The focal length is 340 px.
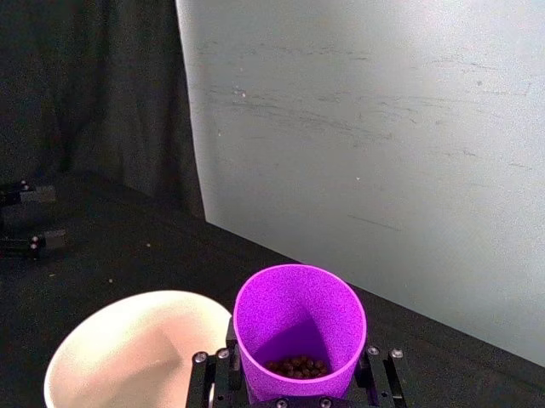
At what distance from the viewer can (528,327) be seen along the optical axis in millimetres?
612

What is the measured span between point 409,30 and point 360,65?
3.93 inches

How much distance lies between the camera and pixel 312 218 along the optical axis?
0.825 metres

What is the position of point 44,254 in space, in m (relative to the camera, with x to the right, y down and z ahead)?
(-0.332, 0.073, 0.486)

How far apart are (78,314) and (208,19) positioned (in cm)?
73.7

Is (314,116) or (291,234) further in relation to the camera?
(291,234)

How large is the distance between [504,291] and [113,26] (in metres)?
0.990

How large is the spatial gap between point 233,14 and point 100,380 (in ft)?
2.548

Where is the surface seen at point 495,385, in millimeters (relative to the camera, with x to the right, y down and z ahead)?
(212, 172, 316)

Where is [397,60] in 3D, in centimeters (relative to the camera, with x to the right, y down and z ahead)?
(22.6, -26.0, 60.1)

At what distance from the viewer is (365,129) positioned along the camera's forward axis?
67.4 cm

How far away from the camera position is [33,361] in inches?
12.91

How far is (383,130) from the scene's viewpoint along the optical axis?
65.3 centimetres

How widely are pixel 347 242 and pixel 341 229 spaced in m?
0.033

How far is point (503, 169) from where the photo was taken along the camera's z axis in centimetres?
55.5

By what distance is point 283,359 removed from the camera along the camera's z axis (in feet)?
0.572

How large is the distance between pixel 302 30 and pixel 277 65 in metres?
0.094

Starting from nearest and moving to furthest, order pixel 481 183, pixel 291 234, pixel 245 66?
pixel 481 183 < pixel 245 66 < pixel 291 234

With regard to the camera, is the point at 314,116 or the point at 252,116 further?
the point at 252,116

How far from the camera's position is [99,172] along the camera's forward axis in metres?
0.873

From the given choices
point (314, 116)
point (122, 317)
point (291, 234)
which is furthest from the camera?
point (291, 234)

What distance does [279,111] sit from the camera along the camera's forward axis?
78.2 cm

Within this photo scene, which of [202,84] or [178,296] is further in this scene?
[202,84]
